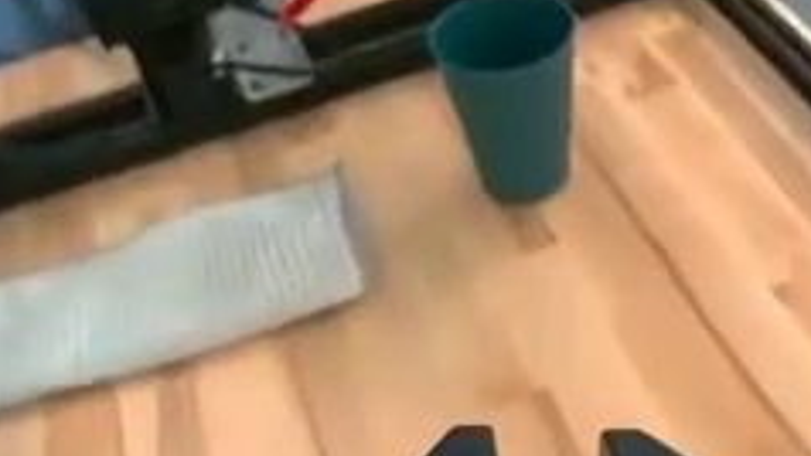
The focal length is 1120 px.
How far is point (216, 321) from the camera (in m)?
0.630
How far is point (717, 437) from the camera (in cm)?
53.9
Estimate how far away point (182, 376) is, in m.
0.622
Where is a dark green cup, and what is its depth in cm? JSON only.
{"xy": [502, 83], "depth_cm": 59.7}
